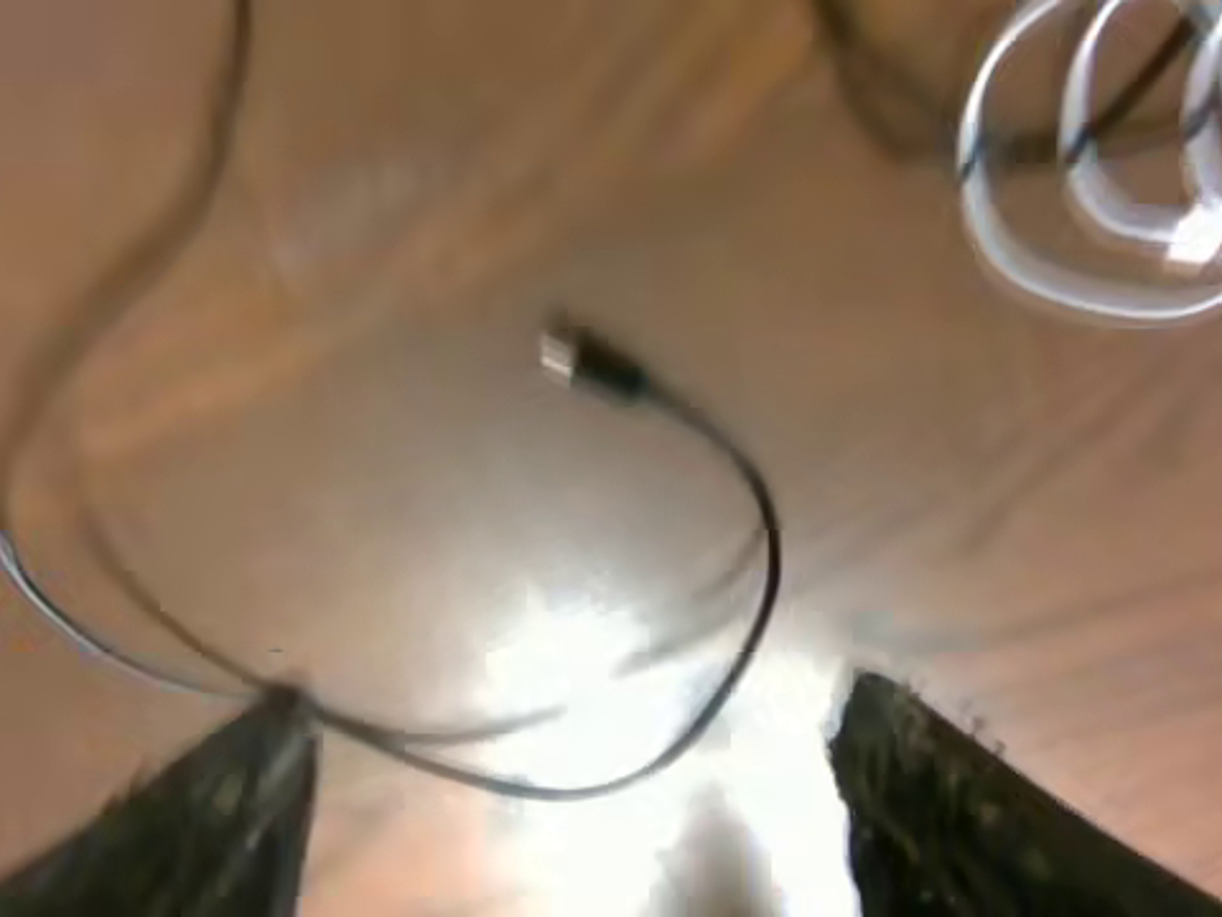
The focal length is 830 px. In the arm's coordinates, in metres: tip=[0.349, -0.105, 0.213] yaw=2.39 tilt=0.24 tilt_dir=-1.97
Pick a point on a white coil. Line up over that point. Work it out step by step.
White coil: pixel (1200, 240)
Spot straight below the gripper: (615, 430)
Error right in the image ≈ 0.198 m
Error up in the image ≈ 0.070 m
Image right, in the arm's axes = (cos(yaw), sin(yaw)) = (cos(2.39), sin(2.39)) = (-0.731, 0.683)
Image up, in the arm's axes = (-sin(yaw), cos(yaw)) = (-0.683, -0.731)
Move = error right × image right + error up × image up = 0.198 × (-0.731, 0.683) + 0.070 × (-0.683, -0.731) = (-0.193, 0.084) m
Goal = tip + move = (0.349, -0.105) + (-0.193, 0.084) = (0.156, -0.021) m
Distance to move = √((-0.193)² + 0.084²) = 0.210 m
Lined up before moving (within 0.02 m)? 0.210 ≥ 0.02, so no
